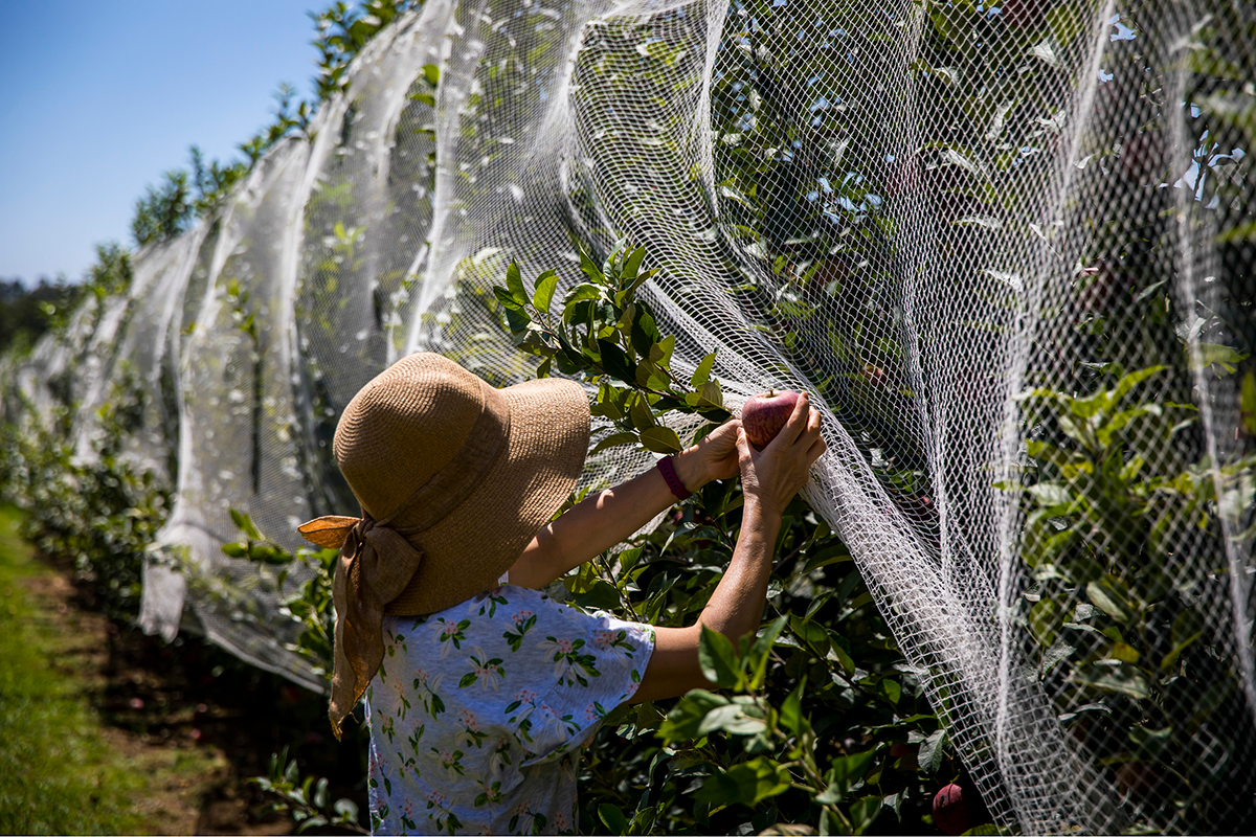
Based on this photo, what's the distance between point (688, 270) and the straw sun hat seen at (440, 496)?
(A) 0.42 metres (B) 0.68 metres
=> A
Between point (484, 243) and the straw sun hat seen at (440, 496), which is at greater depth?
(A) point (484, 243) (B) the straw sun hat seen at (440, 496)
=> A
In this picture, how far from the camera is the orange ribbon on hat seen at (391, 558)?
(A) 2.07 metres (B) 1.18 metres (C) 3.62 metres (D) 6.32 metres
=> B
Would you say point (520, 414) or point (487, 206) is farther from the camera?
(A) point (487, 206) (B) point (520, 414)
=> A
Could you work out the distance between point (484, 243) and the orange ribbon on hat seen at (391, 558)?
(A) 1.21 metres (B) 0.70 metres (C) 0.41 metres (D) 0.24 metres
=> B
Depth to point (688, 270), please.
(A) 2.85 metres (B) 5.96 metres (C) 1.36 metres
=> C
Not the pixel distance, the real one: how far is point (487, 206) from point (520, 414)?
(A) 0.31 metres (B) 0.60 metres
=> B
